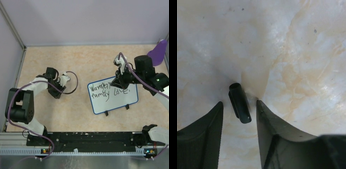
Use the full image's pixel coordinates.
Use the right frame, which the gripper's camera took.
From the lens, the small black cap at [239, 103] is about 14 centimetres away.
